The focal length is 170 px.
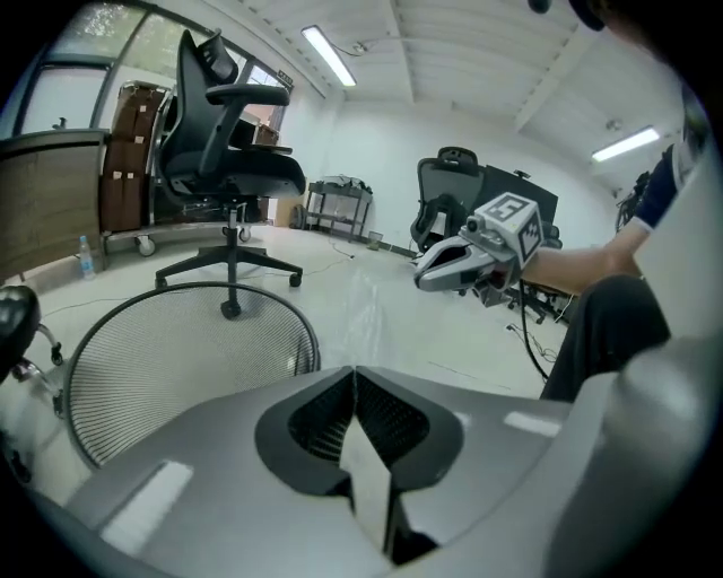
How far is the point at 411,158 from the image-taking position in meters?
2.307

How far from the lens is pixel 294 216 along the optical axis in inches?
112.86

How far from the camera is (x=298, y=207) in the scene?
9.336ft

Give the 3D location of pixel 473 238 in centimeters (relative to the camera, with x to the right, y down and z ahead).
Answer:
(17.2, -7.0, 21.8)

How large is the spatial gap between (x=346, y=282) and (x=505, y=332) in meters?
1.122

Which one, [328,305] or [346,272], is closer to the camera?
[328,305]

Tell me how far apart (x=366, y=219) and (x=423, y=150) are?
150.1 centimetres

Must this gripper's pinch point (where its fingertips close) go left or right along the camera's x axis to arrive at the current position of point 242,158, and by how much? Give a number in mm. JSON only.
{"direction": "left", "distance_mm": 342}

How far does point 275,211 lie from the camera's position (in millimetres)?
2604

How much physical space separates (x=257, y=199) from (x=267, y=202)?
1.041 meters

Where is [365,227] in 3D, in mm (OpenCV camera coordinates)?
(155, -1050, 2957)

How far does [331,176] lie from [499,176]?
2.424m

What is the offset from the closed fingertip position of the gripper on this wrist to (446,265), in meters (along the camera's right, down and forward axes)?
(0.109, -0.080, 0.096)

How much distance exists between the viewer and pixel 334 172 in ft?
9.141

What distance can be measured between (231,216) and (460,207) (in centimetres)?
140.1

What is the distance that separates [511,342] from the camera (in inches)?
31.08

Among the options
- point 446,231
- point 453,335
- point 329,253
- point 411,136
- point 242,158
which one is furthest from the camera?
point 411,136

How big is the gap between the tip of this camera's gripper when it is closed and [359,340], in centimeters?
49.1

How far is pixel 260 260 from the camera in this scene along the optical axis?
73.1 centimetres

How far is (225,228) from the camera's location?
1440 millimetres

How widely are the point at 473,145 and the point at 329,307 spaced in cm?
324.7

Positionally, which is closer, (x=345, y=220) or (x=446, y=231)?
(x=446, y=231)

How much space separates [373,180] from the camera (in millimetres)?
2625

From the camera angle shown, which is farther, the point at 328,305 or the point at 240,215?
the point at 240,215

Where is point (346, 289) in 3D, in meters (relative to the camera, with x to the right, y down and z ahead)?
(-0.059, 0.021, 0.955)

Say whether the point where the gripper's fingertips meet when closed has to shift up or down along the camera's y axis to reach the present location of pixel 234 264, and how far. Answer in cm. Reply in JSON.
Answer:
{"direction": "up", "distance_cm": 13.7}

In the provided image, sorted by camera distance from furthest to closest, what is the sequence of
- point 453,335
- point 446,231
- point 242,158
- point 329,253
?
point 329,253 > point 446,231 > point 453,335 > point 242,158
